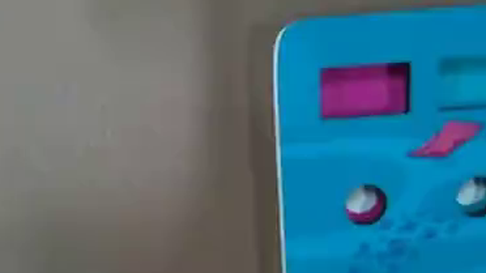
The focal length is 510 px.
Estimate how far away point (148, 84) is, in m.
0.145
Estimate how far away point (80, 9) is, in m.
0.141
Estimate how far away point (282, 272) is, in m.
0.155
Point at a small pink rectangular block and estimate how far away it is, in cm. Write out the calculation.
Location: (354, 90)
Edge pixels: (320, 93), (407, 88)
Apparent size = √((407 − 320)² + (93 − 88)²) = 87 px
True size ≈ 2.5 cm
Depth = focal length × true size ÷ apparent size = 510 × 2.5 ÷ 87 = 14.7 cm
